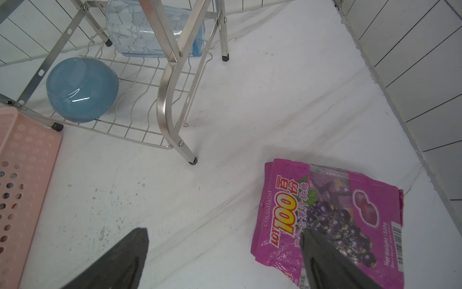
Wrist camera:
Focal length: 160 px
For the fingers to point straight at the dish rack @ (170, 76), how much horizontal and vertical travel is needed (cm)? Left by 5.7 cm; up by 7.2 cm
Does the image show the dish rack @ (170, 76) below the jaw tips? No
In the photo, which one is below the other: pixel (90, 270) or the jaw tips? Pixel (90, 270)
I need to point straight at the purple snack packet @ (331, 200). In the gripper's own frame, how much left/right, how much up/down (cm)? Right by 12.8 cm; down by 5.7 cm
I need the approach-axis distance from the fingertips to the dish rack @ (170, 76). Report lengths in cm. Around 11.4 cm
